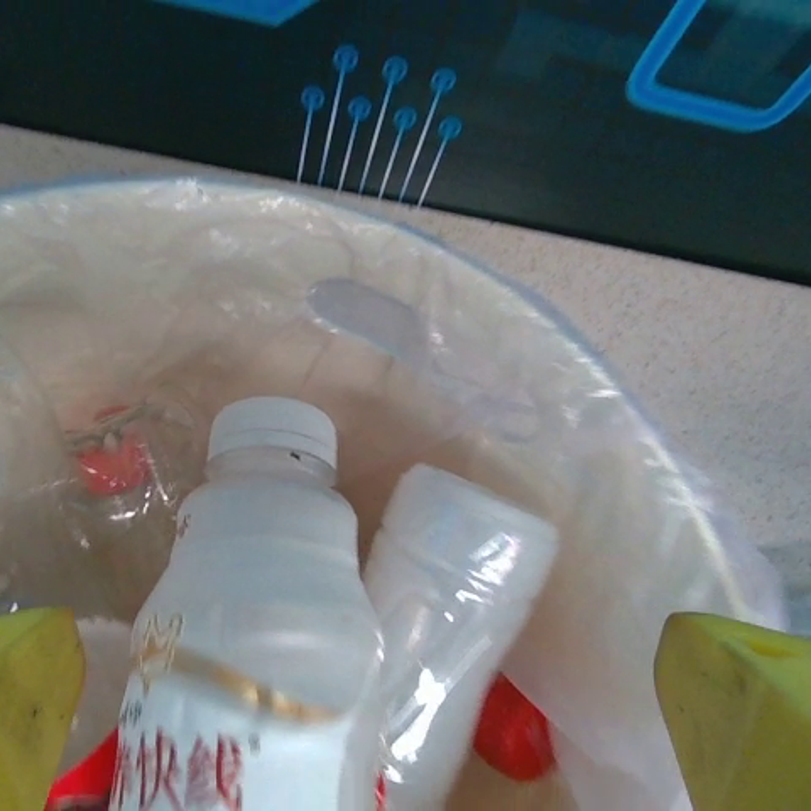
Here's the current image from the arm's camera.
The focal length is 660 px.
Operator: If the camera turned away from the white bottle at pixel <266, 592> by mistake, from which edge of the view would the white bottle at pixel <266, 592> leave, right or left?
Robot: left
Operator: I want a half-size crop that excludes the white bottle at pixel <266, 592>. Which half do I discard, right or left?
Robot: left
